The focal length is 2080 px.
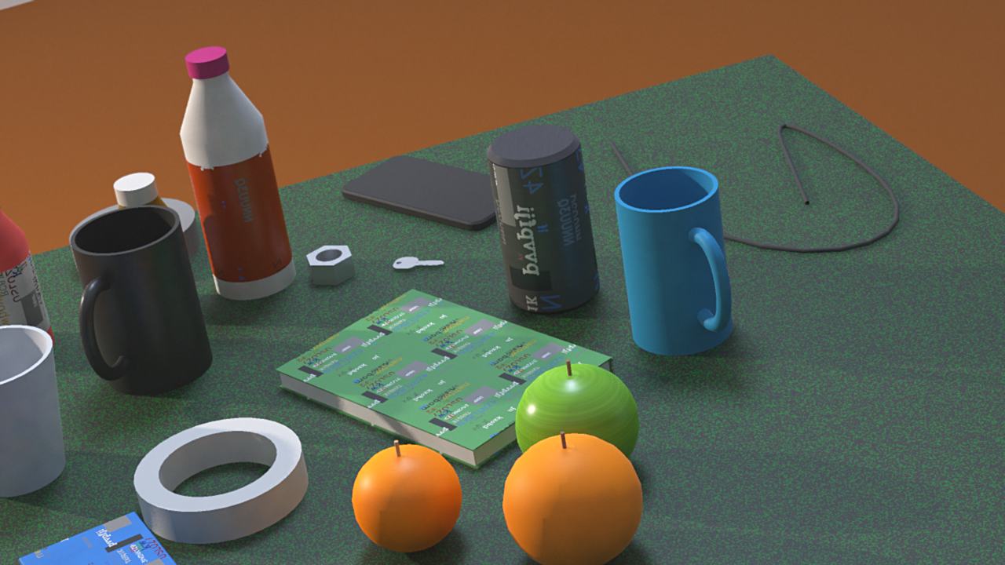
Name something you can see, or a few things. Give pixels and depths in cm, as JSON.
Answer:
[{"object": "book", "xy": [433, 374], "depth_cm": 139.4}, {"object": "can", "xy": [543, 219], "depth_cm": 143.5}]

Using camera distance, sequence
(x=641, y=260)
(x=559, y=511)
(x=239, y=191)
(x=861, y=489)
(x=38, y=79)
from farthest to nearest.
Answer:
(x=38, y=79)
(x=239, y=191)
(x=641, y=260)
(x=861, y=489)
(x=559, y=511)

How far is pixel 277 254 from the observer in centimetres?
155.9

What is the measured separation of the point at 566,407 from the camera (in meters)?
1.238

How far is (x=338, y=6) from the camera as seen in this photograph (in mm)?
4501

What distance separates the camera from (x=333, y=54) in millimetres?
4246

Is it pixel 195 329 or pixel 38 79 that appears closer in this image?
pixel 195 329

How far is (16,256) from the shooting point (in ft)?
4.895

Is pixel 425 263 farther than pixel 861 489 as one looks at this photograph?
Yes

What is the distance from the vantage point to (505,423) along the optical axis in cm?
132.5

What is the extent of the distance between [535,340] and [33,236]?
239.9 centimetres

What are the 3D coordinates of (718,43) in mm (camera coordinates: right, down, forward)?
(415, -461, 3999)

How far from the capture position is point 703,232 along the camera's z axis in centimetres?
134.5

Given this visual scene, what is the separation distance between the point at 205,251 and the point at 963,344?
0.615m

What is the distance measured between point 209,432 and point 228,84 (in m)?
0.290

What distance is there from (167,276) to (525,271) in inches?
9.78

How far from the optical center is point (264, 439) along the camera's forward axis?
133.6cm

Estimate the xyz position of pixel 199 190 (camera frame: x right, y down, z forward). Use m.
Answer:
(-0.223, -0.068, 1.531)
